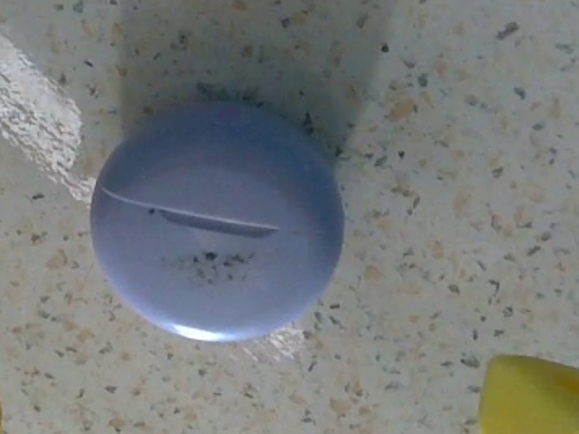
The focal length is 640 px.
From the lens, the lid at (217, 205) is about 11.8 centimeters away.
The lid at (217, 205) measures 4.7 centimeters across.
